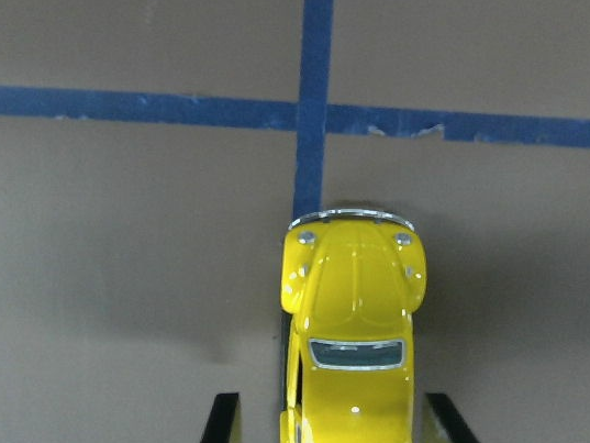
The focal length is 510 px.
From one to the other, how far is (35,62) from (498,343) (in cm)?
19.3

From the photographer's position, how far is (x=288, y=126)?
0.177 metres

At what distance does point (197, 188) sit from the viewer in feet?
0.588

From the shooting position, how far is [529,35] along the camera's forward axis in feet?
0.577

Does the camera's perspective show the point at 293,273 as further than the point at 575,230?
No

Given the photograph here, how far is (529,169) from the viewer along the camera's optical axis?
0.598 ft

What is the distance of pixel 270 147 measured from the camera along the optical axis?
178 mm

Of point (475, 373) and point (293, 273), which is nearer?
point (293, 273)

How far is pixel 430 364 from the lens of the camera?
7.56 inches

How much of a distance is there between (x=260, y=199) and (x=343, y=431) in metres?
0.081

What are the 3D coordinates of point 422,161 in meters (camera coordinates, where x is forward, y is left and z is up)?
(0.180, -0.045, 0.021)

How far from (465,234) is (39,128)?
0.155 meters

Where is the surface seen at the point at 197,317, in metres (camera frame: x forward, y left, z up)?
(0.186, 0.036, -0.035)

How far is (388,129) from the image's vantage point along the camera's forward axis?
17.8cm

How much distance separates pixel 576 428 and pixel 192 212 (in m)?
0.171

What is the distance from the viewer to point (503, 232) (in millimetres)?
185

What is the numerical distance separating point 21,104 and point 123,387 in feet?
0.352

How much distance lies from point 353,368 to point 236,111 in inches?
3.67

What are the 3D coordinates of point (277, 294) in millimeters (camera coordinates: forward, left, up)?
(186, 6, -27)

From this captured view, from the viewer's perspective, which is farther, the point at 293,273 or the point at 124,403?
the point at 124,403

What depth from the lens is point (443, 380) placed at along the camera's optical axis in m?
0.193
